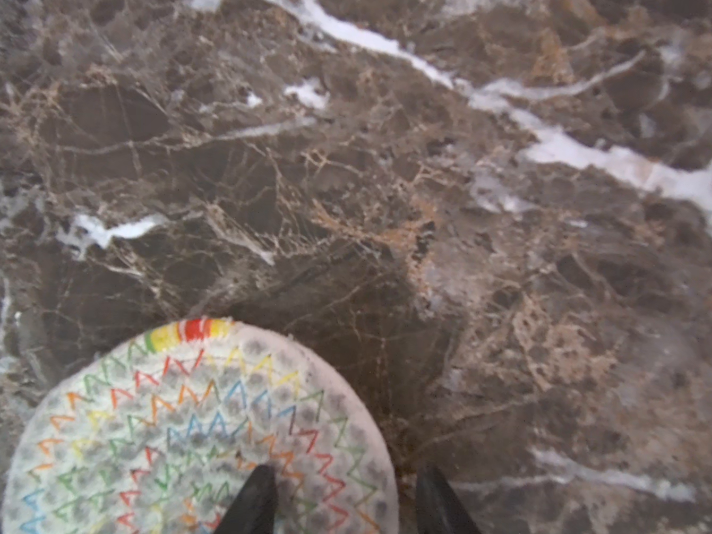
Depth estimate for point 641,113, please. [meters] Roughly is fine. 0.11 m.
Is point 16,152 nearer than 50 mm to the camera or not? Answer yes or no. No.
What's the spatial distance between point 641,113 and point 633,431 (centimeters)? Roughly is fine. 9 cm.
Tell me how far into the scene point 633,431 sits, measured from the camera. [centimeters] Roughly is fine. 10 cm.
